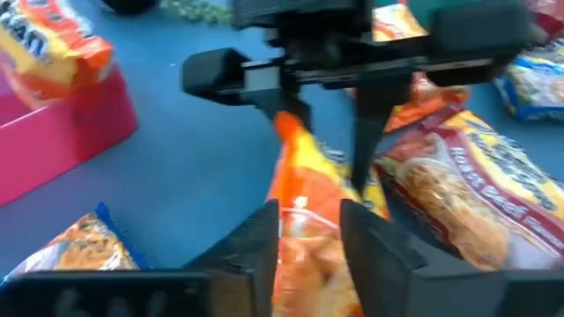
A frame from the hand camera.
Please estimate how far the orange packet near 306,215 lies ahead of the gripper tips along its pointing axis. Reply in plain English.
About 1.1 cm along the axis.

Up-down offset from the TCP line to the orange packet near 306,215, per the wrist camera? Reply in plain English.
The orange packet near 306,215 is 0.9 cm down.

